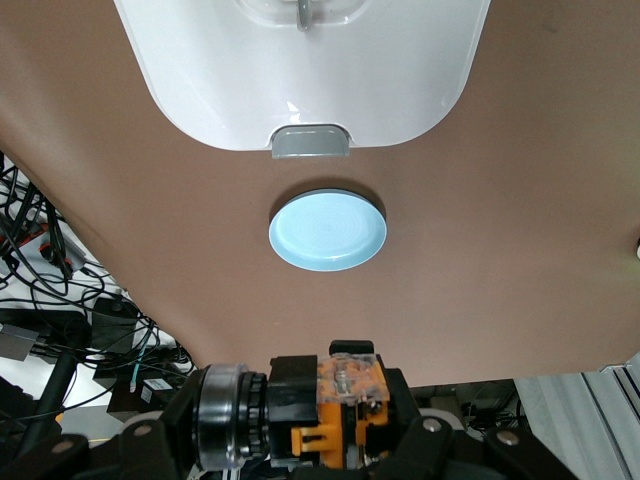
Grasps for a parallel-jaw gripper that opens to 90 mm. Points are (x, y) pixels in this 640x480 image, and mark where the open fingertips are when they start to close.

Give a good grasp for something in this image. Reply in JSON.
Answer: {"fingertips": [[368, 228], [391, 227]]}

